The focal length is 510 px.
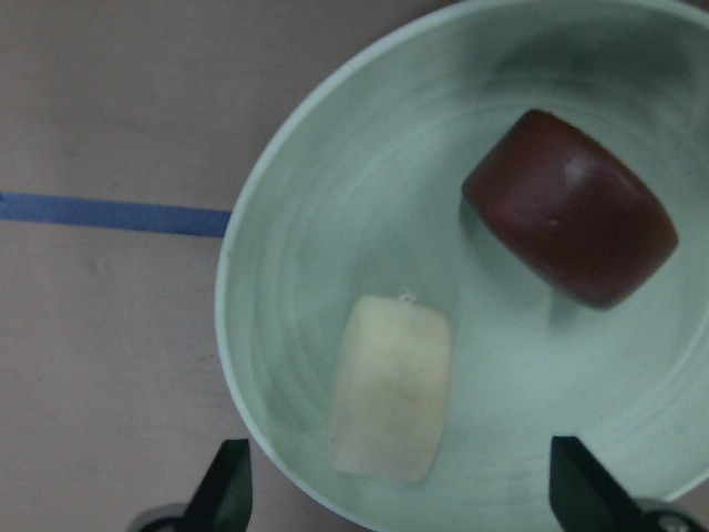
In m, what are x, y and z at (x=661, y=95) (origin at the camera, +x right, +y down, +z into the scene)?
(0.091, -0.051, 0.154)

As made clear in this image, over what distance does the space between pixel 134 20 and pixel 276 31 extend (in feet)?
0.14

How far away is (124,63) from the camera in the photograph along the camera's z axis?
0.509ft

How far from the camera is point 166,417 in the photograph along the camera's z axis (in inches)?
8.14

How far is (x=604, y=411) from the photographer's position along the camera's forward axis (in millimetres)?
205

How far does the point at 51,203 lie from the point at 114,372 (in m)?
0.07

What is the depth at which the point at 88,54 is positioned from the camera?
15.4cm

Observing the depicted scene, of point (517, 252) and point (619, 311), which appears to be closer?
point (517, 252)

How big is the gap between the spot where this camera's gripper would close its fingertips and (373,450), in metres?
0.007

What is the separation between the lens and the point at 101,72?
156 millimetres

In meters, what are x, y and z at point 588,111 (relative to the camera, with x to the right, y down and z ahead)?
(0.071, -0.048, 0.159)

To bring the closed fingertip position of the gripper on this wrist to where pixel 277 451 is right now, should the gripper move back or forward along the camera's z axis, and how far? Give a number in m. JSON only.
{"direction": "forward", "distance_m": 0.020}

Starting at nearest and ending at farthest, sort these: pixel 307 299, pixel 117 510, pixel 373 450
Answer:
1. pixel 373 450
2. pixel 307 299
3. pixel 117 510

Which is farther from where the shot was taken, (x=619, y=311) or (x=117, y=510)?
(x=117, y=510)

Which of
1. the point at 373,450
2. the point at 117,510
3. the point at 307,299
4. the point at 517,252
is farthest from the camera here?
the point at 117,510

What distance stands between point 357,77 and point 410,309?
2.89 inches

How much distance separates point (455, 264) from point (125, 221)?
11.4 centimetres

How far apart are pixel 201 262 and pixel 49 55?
0.254 feet

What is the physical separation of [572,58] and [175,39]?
11.7 cm

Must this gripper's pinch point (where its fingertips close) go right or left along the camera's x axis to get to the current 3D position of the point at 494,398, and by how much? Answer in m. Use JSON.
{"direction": "right", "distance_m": 0.042}

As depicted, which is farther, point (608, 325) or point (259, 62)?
point (608, 325)

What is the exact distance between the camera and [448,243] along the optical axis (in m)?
0.18

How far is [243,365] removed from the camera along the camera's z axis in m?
0.17

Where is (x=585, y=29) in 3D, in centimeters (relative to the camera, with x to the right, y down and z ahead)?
(6.2, -6.4, 13.9)

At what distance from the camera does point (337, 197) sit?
16.6 cm

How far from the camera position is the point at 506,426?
0.21 metres

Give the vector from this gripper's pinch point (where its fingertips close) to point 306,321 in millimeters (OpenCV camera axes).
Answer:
(-31, -38, 24)
